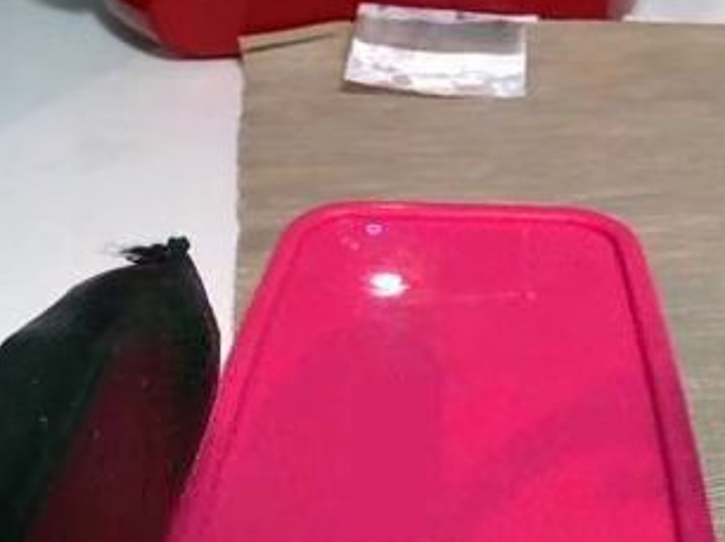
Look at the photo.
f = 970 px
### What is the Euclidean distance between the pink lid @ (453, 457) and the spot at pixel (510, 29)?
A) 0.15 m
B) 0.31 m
B

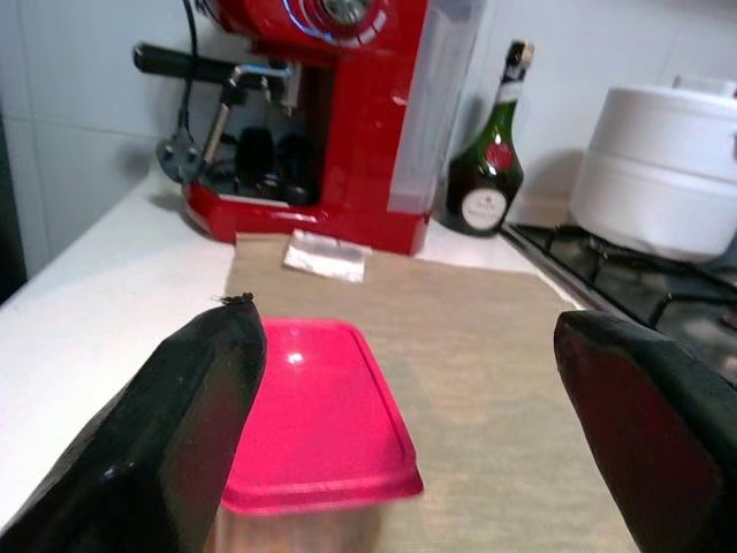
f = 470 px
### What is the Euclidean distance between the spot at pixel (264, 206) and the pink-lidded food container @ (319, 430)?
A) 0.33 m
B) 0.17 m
A

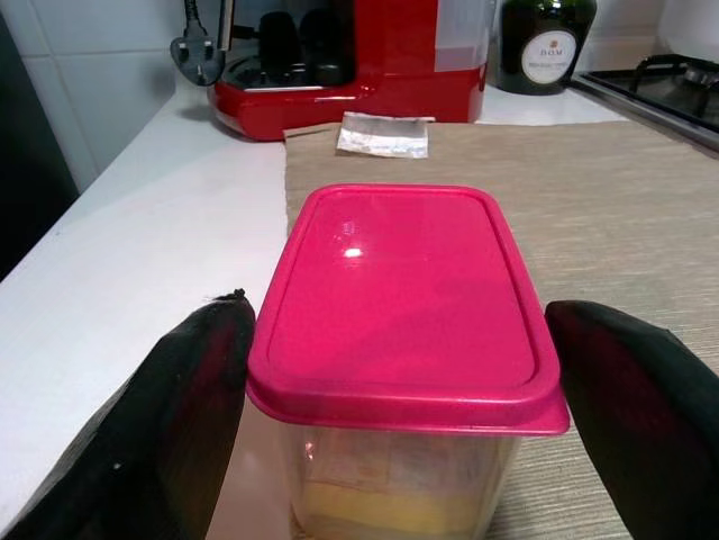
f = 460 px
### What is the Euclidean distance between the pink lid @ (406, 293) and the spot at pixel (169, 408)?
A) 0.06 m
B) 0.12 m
A

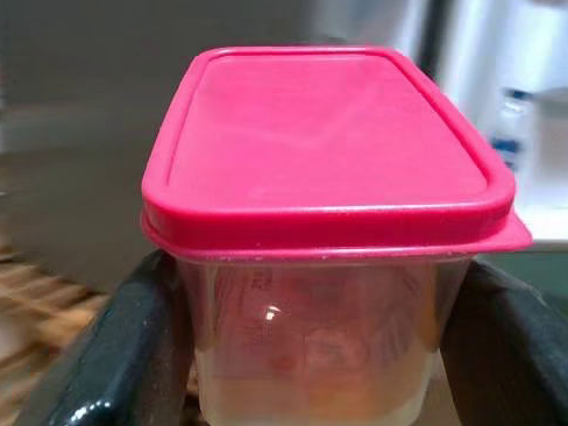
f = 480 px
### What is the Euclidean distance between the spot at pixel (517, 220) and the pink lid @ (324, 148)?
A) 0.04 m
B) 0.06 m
A

